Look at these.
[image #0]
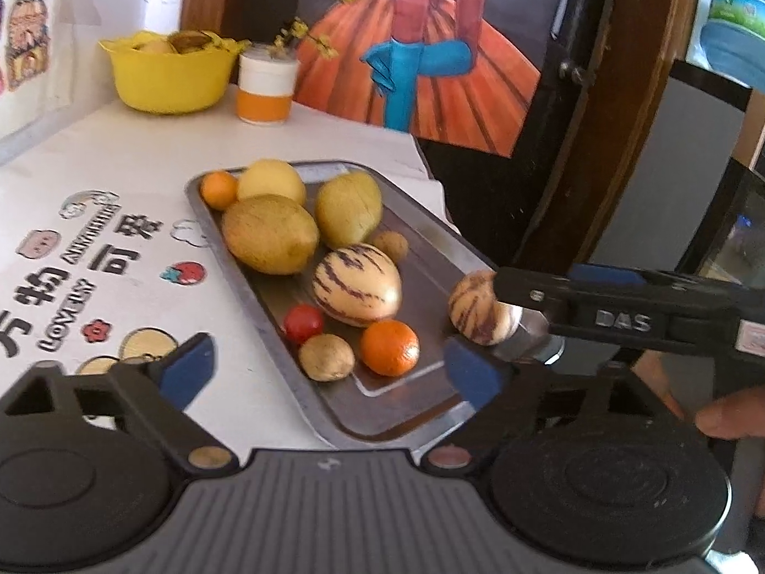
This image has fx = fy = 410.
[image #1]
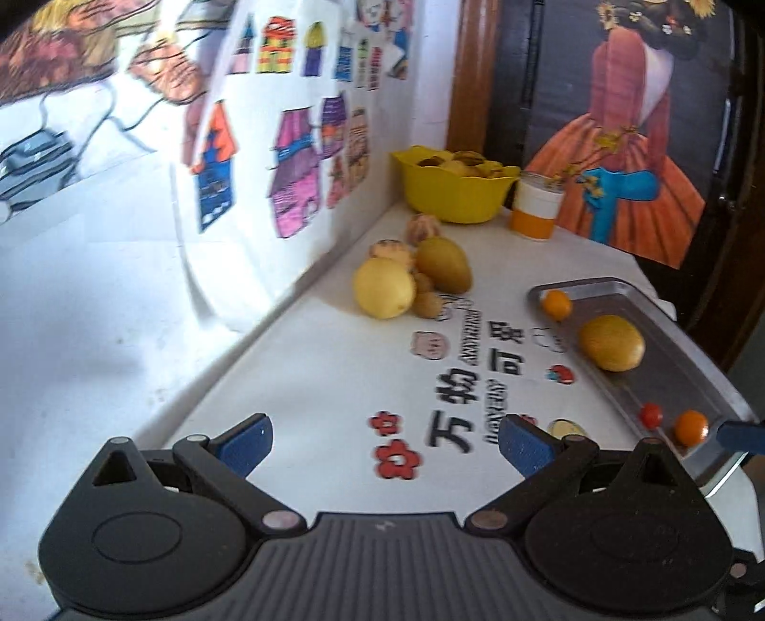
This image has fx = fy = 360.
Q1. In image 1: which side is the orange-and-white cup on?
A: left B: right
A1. B

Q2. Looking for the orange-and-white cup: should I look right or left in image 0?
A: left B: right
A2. A

